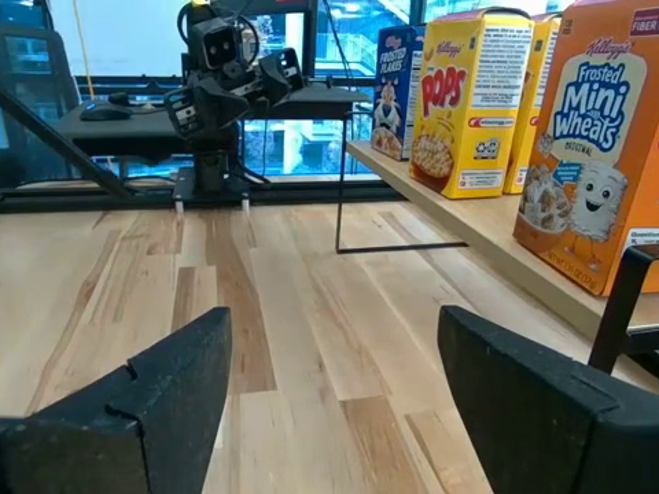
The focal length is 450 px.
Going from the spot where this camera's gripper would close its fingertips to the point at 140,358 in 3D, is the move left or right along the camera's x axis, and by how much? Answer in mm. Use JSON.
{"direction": "left", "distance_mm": 35}

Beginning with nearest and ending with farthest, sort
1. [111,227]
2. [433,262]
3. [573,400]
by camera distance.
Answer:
[573,400]
[433,262]
[111,227]

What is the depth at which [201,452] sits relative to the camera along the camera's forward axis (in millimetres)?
82

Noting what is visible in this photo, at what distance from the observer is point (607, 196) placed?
0.652ft

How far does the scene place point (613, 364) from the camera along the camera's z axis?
0.619 feet

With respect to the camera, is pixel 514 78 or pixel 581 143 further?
pixel 514 78

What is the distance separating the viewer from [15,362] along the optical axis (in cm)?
35.2

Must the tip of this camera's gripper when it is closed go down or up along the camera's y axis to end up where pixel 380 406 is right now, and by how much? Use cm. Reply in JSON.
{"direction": "down", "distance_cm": 10.2}

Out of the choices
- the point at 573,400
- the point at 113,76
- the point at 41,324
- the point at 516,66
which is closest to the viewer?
the point at 573,400

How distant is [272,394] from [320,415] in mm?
42

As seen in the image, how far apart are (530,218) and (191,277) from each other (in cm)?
37.5

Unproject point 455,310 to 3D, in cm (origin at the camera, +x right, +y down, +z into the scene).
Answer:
(2.8, 1.4, 10.3)

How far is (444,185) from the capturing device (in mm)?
339

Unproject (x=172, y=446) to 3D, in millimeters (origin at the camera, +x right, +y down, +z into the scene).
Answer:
(-25, 32, 69)

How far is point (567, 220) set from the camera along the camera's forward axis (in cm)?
22.3

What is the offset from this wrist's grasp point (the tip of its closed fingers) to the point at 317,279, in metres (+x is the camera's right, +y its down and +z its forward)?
(-0.017, 0.019, 0.413)

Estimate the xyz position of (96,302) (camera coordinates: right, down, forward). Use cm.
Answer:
(-24.2, 5.8, 44.4)

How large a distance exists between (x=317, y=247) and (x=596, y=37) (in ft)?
1.43

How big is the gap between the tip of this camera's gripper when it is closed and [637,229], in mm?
152

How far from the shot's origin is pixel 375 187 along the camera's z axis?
83.3 cm

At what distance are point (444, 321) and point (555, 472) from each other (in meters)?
0.04

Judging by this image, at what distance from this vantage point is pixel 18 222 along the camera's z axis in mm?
626

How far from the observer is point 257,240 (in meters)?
0.61

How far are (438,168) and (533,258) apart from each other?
4.74 inches

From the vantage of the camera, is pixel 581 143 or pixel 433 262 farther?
pixel 433 262

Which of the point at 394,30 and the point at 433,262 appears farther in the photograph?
the point at 433,262

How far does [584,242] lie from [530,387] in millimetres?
166
